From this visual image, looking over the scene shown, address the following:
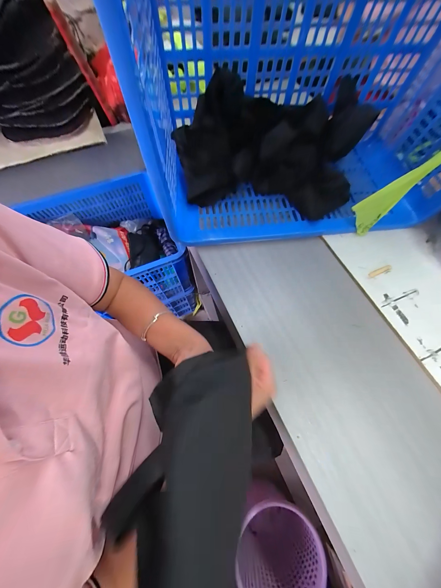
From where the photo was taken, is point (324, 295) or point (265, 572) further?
point (265, 572)

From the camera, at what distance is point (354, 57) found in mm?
428

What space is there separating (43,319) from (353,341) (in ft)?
1.567

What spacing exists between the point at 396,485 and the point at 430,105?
74.9 cm

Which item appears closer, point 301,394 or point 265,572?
point 301,394

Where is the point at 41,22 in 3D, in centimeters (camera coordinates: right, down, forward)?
(-47.9, -72.5, 53.4)

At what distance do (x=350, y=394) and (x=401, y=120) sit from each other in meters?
0.676

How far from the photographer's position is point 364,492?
31.4cm

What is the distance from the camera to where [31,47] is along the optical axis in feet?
1.916

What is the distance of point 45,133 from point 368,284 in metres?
0.934

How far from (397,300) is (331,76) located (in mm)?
522

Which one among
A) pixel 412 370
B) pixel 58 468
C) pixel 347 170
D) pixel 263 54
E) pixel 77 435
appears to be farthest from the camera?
pixel 347 170

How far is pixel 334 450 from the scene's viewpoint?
0.334 meters

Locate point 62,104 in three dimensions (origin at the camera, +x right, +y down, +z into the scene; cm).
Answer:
(-42.8, -51.2, 54.0)

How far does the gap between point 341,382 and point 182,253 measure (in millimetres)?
525

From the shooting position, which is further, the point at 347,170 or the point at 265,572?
the point at 265,572

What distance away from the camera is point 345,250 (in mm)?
461

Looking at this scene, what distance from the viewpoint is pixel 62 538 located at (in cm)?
15.5

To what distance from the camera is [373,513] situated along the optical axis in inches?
12.03

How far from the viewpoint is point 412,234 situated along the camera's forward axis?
1.558ft

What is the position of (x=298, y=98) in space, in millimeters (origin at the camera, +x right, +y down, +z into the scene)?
(193, -483, 493)

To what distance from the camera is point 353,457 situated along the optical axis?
32.9 centimetres

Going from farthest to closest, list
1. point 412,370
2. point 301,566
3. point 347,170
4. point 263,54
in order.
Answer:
1. point 301,566
2. point 347,170
3. point 263,54
4. point 412,370
